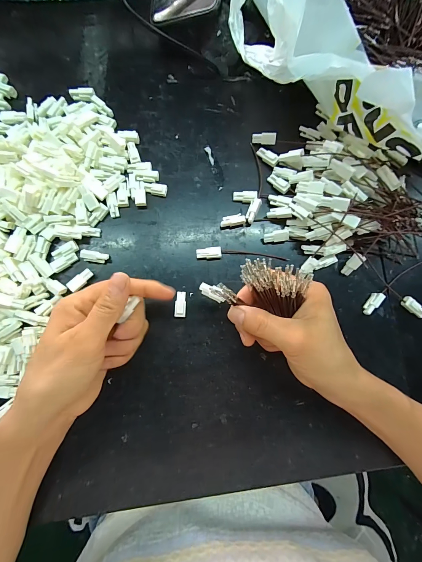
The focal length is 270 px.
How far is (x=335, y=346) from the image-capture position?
20.5 cm

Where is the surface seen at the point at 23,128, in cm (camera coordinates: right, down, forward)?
(-19.1, -15.5, 27.7)

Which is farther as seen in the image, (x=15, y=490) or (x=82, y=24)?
(x=82, y=24)

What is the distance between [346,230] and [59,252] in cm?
27.8

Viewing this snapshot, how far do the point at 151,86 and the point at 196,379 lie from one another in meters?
0.323

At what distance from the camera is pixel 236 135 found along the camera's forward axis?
11.99 inches

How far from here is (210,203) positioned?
29.1cm

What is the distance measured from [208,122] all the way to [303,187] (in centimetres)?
13.0

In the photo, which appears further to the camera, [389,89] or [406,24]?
[406,24]

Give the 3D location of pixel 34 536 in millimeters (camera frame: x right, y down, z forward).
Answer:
(-278, 403, 429)

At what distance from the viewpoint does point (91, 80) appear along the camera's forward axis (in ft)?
0.999

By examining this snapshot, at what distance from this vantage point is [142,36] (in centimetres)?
31.2

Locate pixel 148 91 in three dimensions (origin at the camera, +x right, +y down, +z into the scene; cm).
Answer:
(-7.0, -21.3, 30.6)

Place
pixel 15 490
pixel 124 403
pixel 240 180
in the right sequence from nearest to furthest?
pixel 15 490 < pixel 124 403 < pixel 240 180

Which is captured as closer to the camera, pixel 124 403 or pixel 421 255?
pixel 124 403

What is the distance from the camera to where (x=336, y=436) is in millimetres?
266

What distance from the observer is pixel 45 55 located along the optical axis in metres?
0.309

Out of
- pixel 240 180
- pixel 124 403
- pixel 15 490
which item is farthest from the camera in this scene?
pixel 240 180

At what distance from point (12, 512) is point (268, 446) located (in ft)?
0.697

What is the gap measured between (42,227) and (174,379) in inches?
7.79

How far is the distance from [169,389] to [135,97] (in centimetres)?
31.6

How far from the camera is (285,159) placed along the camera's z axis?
28.9 centimetres

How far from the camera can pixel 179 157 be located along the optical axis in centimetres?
29.5
